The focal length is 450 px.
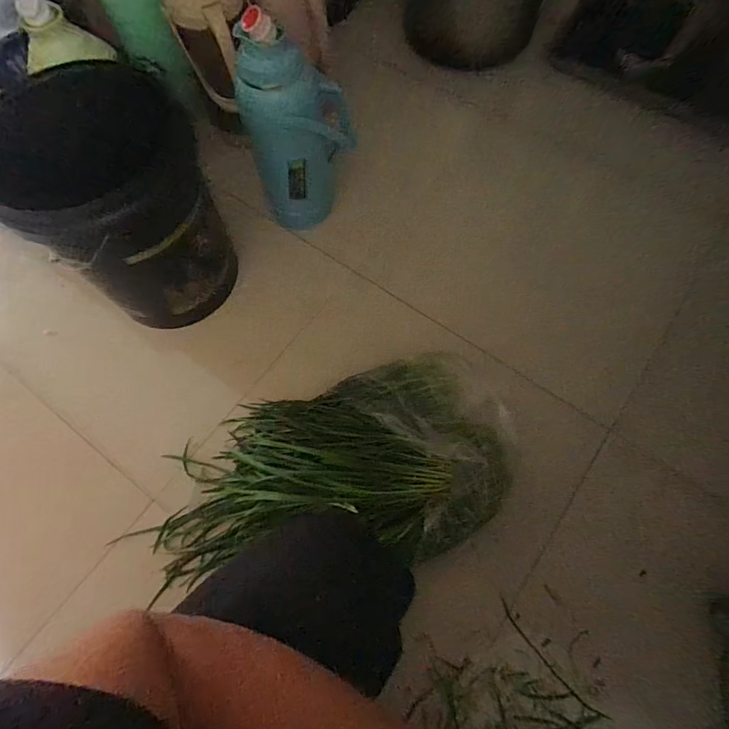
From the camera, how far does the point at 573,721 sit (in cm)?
66.3

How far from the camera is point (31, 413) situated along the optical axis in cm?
89.3

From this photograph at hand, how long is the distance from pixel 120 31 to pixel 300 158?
51.0 centimetres

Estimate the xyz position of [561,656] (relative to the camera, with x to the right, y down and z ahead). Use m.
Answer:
(0.305, 0.451, 0.688)

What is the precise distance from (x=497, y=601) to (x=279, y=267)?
798 millimetres

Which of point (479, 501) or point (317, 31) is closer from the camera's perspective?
point (479, 501)

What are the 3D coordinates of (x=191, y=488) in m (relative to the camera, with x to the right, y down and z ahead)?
(-0.317, 0.227, 0.814)

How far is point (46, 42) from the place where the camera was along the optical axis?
770mm

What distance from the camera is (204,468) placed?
2.714 ft

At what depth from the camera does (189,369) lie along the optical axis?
0.906m

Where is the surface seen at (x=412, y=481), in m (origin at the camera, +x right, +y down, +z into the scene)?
(0.077, 0.186, 0.710)

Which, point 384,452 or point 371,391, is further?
point 371,391

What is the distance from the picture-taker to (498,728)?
666mm

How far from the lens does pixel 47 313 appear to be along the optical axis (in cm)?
97.0

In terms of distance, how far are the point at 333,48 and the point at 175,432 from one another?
127.2 cm

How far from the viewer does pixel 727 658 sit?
0.640 meters

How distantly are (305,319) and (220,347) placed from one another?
18.6 cm

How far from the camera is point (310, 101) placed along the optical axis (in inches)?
31.51

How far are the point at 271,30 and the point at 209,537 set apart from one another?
84.2cm

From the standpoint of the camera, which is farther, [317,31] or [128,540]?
[317,31]

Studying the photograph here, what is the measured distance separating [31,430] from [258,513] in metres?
0.510

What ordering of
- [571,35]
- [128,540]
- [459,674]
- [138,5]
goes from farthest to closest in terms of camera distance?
[571,35] → [138,5] → [128,540] → [459,674]

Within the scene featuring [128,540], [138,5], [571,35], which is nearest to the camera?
[128,540]
